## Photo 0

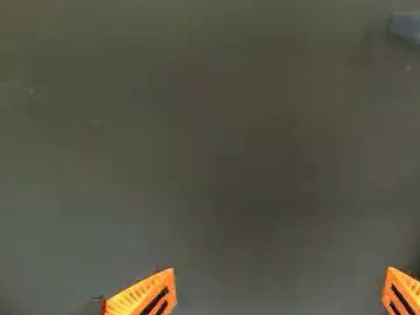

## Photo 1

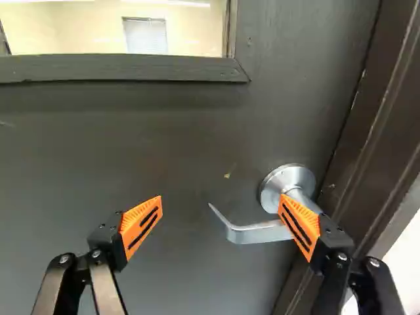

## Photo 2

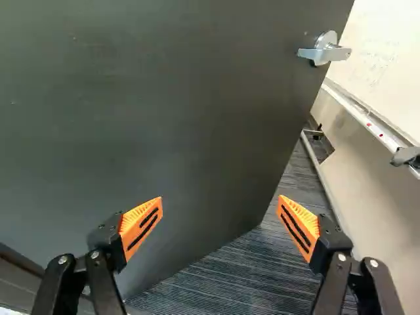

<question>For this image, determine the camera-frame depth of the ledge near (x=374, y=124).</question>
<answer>80.6 cm</answer>
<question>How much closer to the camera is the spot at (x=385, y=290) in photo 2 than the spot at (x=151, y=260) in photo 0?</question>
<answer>39.1 cm</answer>
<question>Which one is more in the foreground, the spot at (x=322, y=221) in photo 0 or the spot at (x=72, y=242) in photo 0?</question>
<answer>the spot at (x=322, y=221) in photo 0</answer>
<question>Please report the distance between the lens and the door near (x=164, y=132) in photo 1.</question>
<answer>17.4 cm</answer>
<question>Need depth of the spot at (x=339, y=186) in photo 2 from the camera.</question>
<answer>120.2 cm</answer>
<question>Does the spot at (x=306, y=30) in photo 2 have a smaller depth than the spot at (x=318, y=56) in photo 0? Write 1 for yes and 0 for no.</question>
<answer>0</answer>
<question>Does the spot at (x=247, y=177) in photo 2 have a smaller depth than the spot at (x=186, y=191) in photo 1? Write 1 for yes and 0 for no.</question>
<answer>0</answer>
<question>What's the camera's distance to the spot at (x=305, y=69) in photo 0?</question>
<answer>30.5 cm</answer>
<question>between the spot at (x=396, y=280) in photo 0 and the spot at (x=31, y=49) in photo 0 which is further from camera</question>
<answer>the spot at (x=31, y=49) in photo 0</answer>
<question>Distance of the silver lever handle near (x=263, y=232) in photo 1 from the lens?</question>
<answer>17.2 cm</answer>
